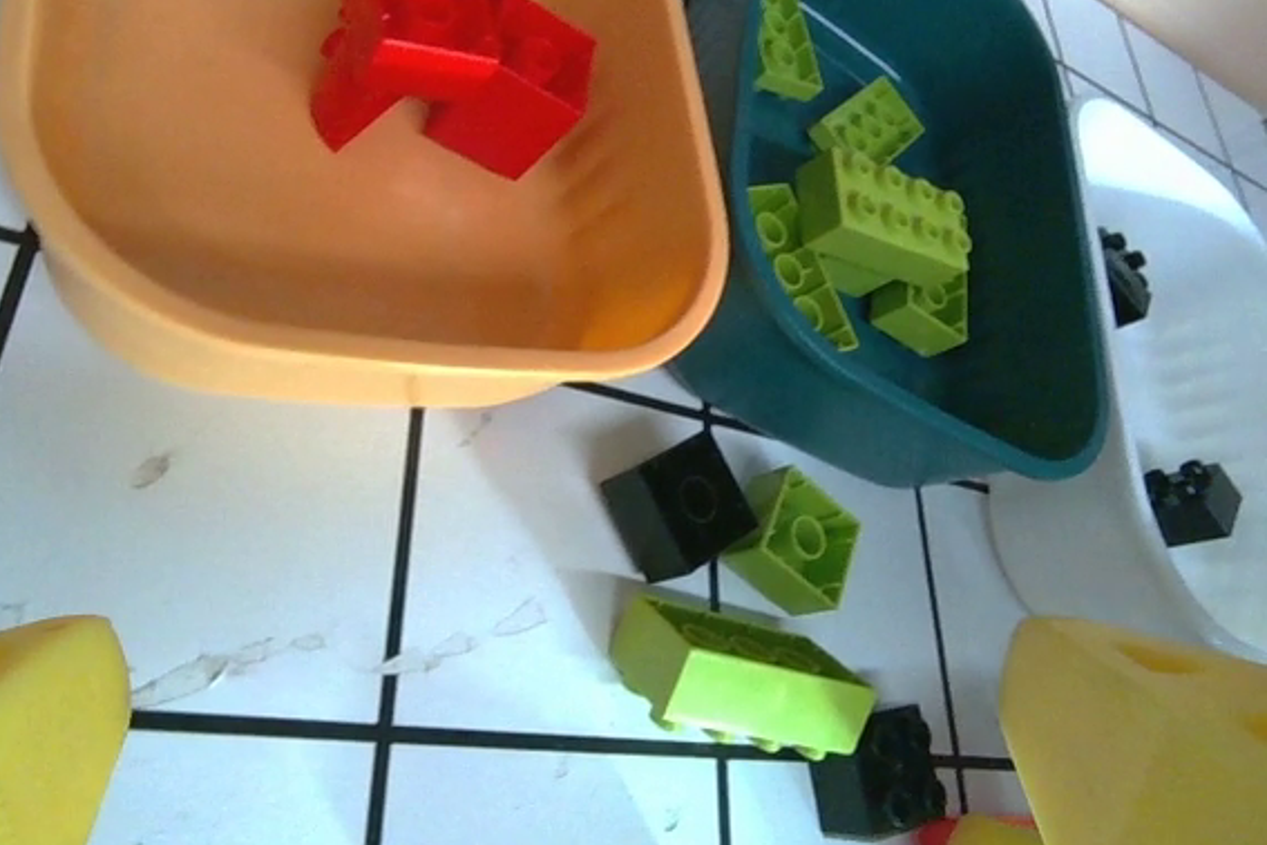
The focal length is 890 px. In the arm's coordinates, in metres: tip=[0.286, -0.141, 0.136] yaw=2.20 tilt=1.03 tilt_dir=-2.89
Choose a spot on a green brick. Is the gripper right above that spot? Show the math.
Green brick: pixel (727, 678)
Going straight down, the gripper lands at: (252, 718)
Gap right in the image ≈ 0.104 m
Gap up in the image ≈ 0.011 m
Image right, in the arm's axes = (cos(yaw), sin(yaw)) = (cos(2.20), sin(2.20)) = (-0.589, 0.808)
Image up, in the arm's axes = (-sin(yaw), cos(yaw)) = (-0.808, -0.589)
Move = gap right × image right + gap up × image up = 0.104 × (-0.589, 0.808) + 0.011 × (-0.808, -0.589) = (-0.070, 0.078) m
Goal = tip + move = (0.286, -0.141) + (-0.070, 0.078) = (0.216, -0.063) m
Length of the move = √((-0.070)² + 0.078²) = 0.105 m
Lined up (within 0.02 m)? 0.105 ≥ 0.02, so no
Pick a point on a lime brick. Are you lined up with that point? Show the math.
Lime brick: pixel (881, 220)
Going straight down, the gripper lands at: (252, 718)
Gap right in the image ≈ 0.175 m
Gap up in the image ≈ 0.160 m
Image right, in the arm's axes = (cos(yaw), sin(yaw)) = (cos(2.20), sin(2.20)) = (-0.589, 0.808)
Image up, in the arm's axes = (-sin(yaw), cos(yaw)) = (-0.808, -0.589)
Move = gap right × image right + gap up × image up = 0.175 × (-0.589, 0.808) + 0.160 × (-0.808, -0.589) = (-0.232, 0.047) m
Goal = tip + move = (0.286, -0.141) + (-0.232, 0.047) = (0.054, -0.094) m
Length of the move = √((-0.232)² + 0.047²) = 0.237 m
Lined up (within 0.02 m)? 0.237 ≥ 0.02, so no
